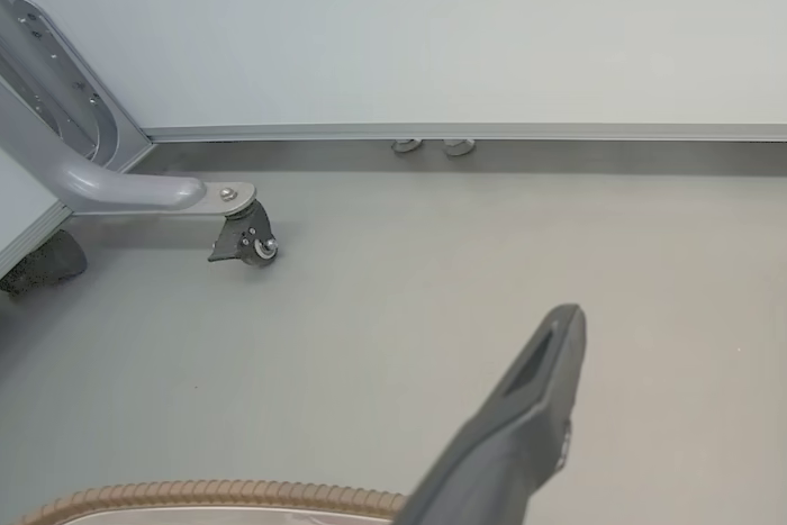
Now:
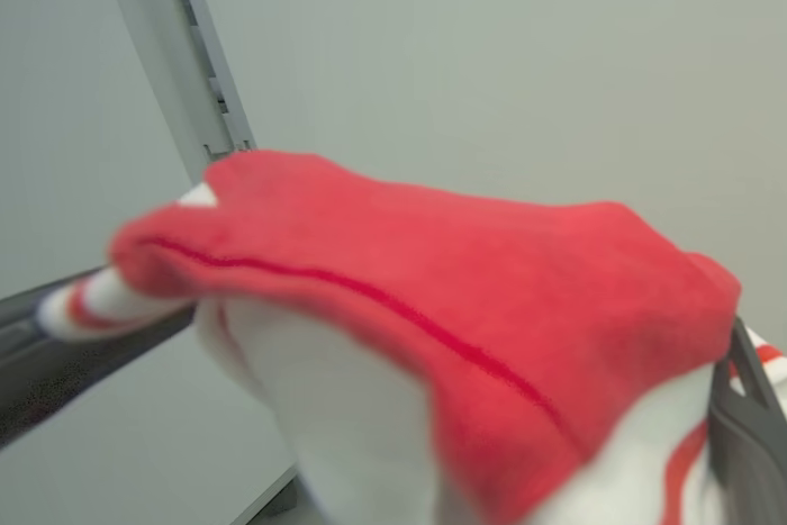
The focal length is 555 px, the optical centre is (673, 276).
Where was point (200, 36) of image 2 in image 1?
out of view
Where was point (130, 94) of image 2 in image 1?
out of view
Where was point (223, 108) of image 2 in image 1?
out of view
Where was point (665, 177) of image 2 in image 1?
out of view
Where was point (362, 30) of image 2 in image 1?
out of view
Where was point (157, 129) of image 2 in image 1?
out of view
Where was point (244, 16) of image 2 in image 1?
out of view
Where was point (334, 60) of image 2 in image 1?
out of view
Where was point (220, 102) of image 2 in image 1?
out of view
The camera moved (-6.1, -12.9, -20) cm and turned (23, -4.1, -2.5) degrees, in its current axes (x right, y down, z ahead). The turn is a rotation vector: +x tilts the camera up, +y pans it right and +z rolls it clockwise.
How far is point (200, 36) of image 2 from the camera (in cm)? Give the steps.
Same point in image 1: out of view, so can't triangulate
Estimated depth ~ 64.3 cm
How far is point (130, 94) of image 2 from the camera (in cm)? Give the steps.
Same point in image 1: out of view, so can't triangulate
Estimated depth ~ 55.6 cm
